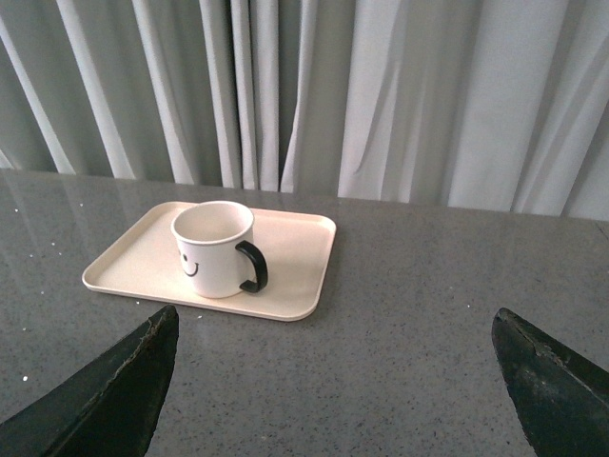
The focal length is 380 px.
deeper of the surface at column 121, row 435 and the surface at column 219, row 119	The surface at column 219, row 119
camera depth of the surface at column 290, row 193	70.1 cm
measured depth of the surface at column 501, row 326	9.6 cm
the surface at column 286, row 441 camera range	31.0 cm
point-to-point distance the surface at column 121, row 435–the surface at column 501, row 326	9.1 cm
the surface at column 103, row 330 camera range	41.4 cm
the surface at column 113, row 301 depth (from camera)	45.4 cm
